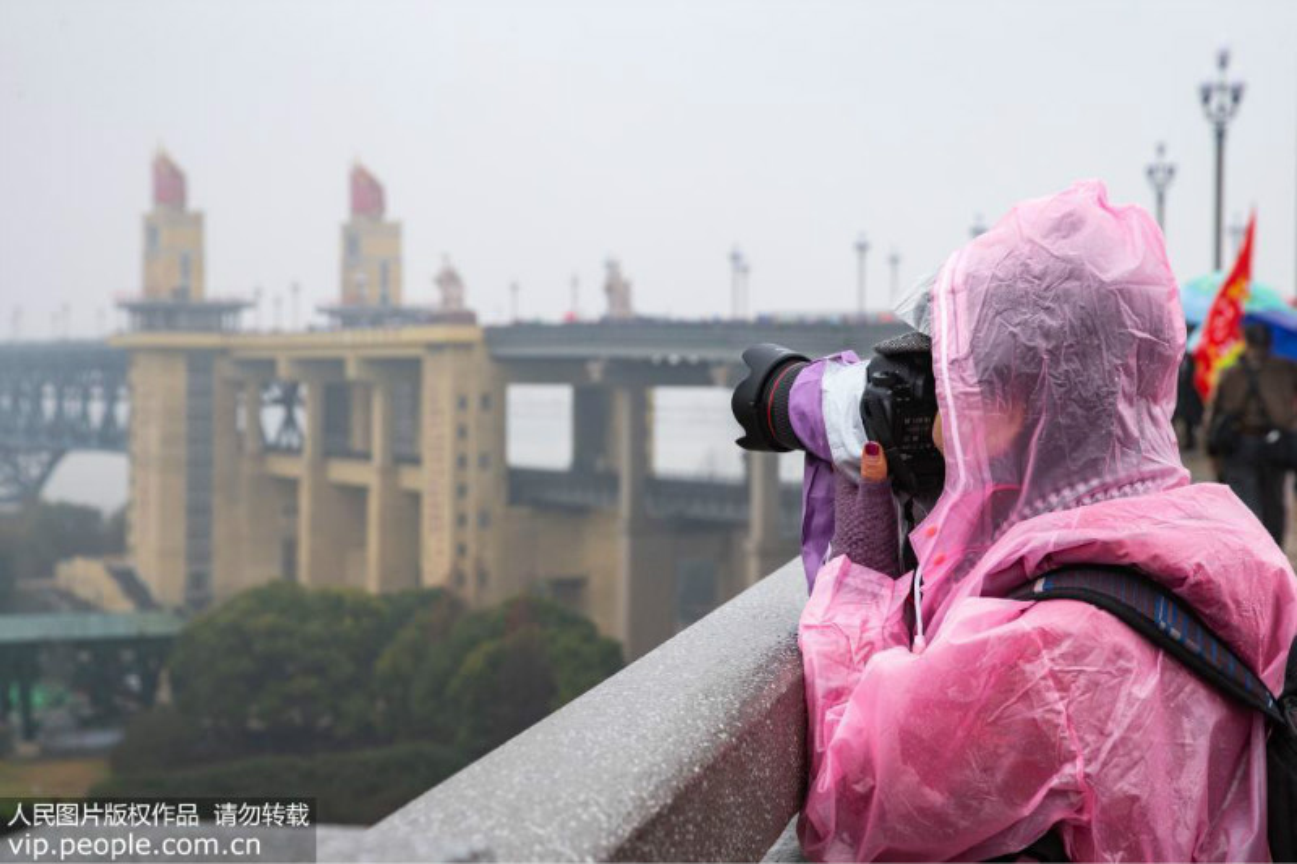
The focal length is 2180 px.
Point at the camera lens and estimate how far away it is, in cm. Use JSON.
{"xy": [767, 399], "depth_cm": 265.4}
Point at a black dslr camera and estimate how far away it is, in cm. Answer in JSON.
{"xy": [879, 409], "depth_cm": 248.0}
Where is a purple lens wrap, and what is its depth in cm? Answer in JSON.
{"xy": [814, 462], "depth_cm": 265.3}
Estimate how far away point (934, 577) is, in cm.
239.0
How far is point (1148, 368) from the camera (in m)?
2.331
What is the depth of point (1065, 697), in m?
2.104
